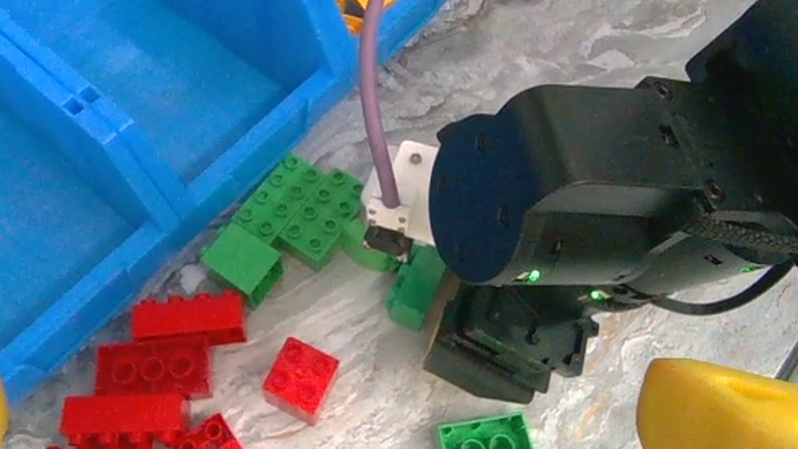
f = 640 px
In the real world, how wide is the small square red plastic brick seen at (298, 381)? In meters, please. Tell me briefly.
Answer: Somewhere near 0.03 m.
need distance the blue tray seen at (33, 65) to the small square red plastic brick seen at (298, 381)
In meters, please. Answer in a sentence.
Answer: I get 0.23 m.
For this image, determine the depth of the blue tray seen at (33, 65). In meters, please. Answer in a sentence.
Answer: That's 0.36 m.
